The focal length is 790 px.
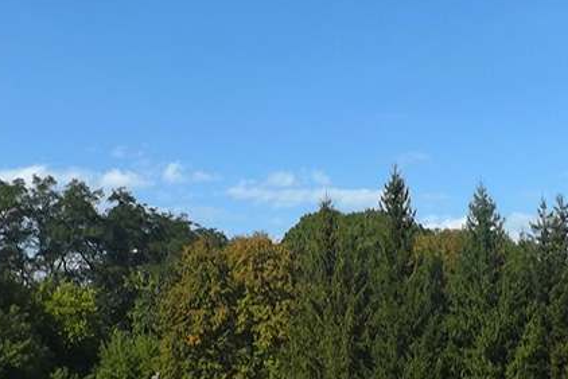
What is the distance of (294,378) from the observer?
100 ft

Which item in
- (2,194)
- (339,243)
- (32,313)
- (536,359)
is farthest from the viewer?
(2,194)

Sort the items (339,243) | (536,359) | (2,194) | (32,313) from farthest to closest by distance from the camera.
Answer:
(2,194)
(32,313)
(339,243)
(536,359)

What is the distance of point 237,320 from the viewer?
117 feet

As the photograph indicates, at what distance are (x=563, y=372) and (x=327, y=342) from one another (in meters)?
8.34

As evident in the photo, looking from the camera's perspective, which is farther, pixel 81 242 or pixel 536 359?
pixel 81 242

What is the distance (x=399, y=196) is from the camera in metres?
32.9

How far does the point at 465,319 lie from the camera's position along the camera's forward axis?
28.9 m

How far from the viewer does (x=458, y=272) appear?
30840 mm

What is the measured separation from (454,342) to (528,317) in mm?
2766

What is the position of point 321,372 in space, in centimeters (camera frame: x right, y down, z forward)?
(142, 707, 2991)

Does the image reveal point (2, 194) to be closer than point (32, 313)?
No

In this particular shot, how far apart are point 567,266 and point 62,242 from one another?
146 ft

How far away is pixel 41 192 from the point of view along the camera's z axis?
62886mm

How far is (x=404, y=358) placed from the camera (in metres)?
28.5

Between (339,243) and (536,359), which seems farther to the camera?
(339,243)

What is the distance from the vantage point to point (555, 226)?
29837 millimetres

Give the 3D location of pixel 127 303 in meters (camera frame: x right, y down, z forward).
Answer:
(-11.74, 8.54, 58.36)

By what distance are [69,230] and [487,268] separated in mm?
41820

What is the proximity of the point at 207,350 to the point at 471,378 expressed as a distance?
12414 millimetres

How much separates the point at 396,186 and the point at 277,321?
26.6ft

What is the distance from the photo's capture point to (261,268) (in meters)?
37.2

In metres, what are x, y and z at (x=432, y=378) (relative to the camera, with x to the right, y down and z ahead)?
(5.30, 6.75, 27.87)
